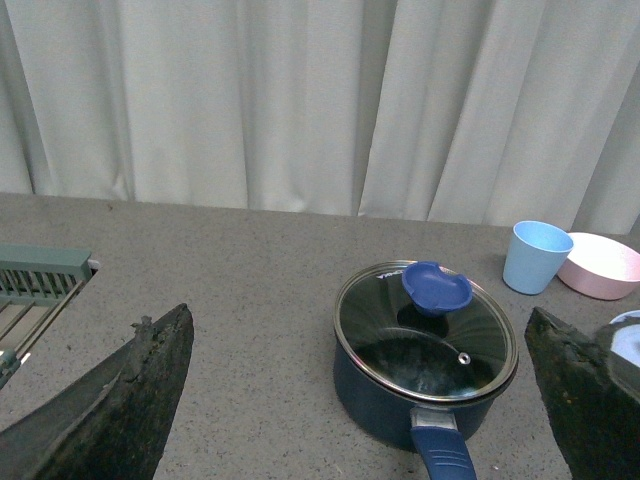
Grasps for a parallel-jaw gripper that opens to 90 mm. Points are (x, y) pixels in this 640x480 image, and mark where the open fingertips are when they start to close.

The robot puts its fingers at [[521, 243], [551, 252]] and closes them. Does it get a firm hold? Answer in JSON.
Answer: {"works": false, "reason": "too_narrow"}

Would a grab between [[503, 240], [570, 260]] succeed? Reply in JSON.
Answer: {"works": true}

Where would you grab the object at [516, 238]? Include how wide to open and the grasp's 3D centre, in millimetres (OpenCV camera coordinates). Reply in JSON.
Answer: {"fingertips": [[503, 241], [571, 264]], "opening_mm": 90, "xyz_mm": [302, 8, 554]}

